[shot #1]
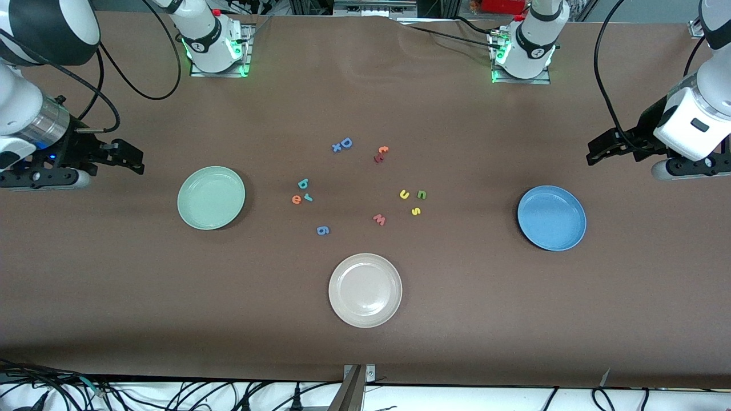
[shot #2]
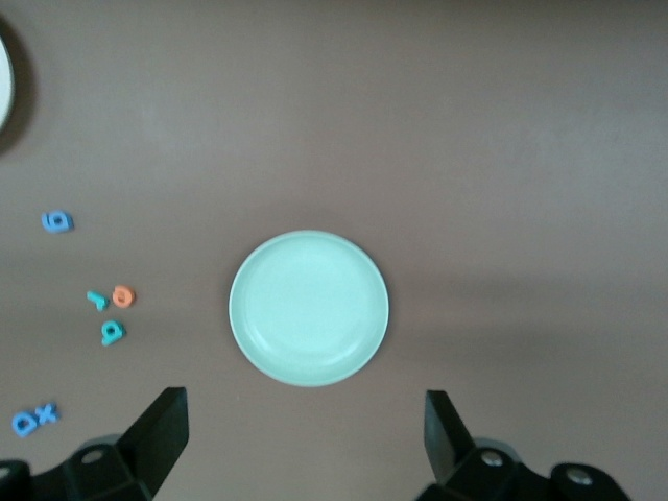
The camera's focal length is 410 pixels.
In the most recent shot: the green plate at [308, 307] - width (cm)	20.0
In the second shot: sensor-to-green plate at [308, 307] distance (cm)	52.3
